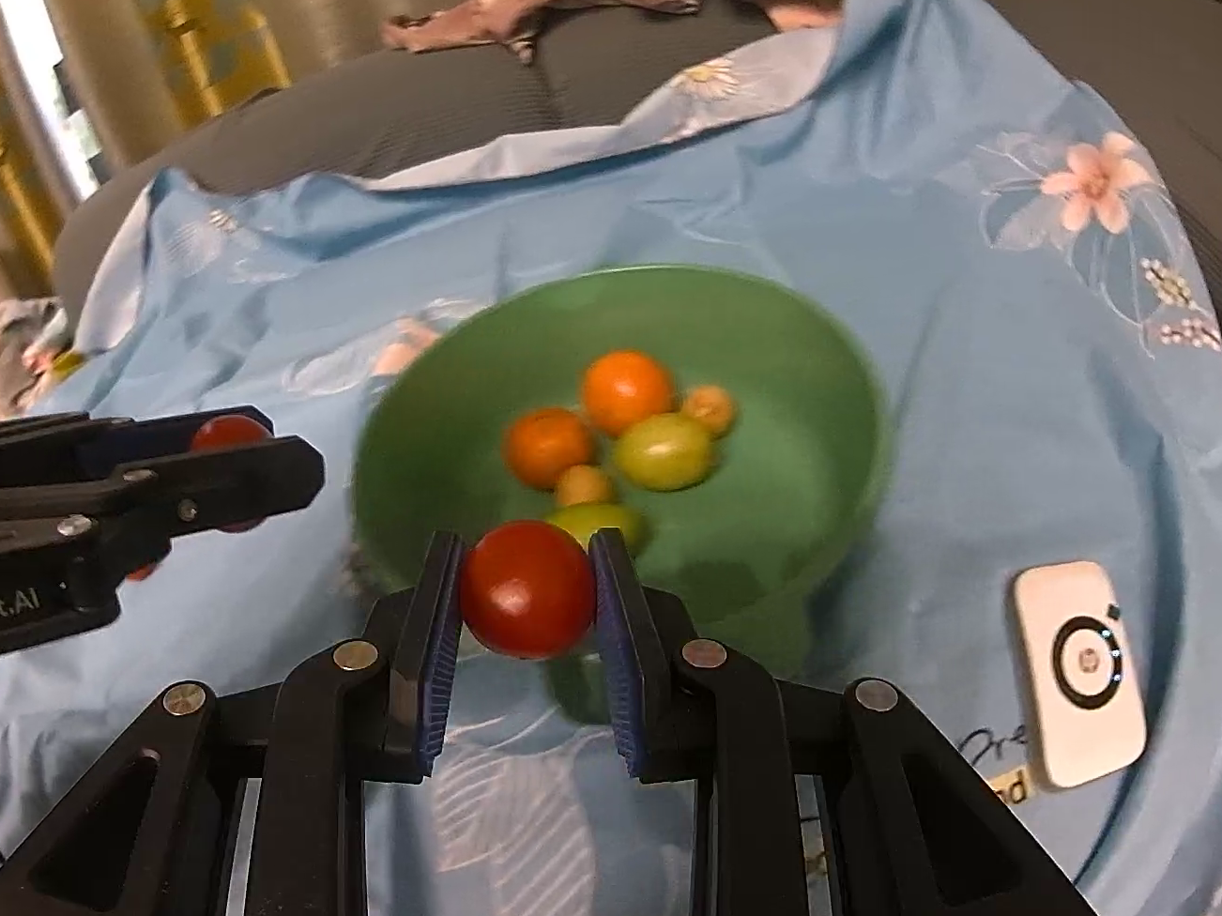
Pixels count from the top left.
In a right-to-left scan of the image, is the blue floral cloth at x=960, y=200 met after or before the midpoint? Before.
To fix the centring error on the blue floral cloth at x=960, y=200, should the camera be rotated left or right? Right.
